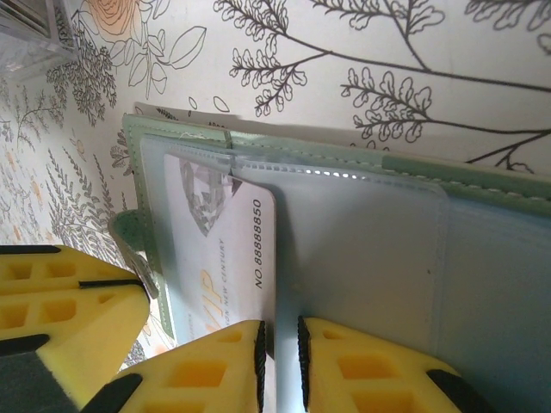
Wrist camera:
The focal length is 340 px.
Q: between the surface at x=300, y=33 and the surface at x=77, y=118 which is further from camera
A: The surface at x=77, y=118 sits farther back.
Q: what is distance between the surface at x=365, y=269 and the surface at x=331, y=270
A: Around 0.009 m.
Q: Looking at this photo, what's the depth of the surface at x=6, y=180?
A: Maybe 0.331 m.
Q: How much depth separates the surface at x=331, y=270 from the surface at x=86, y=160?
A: Something like 0.097 m.
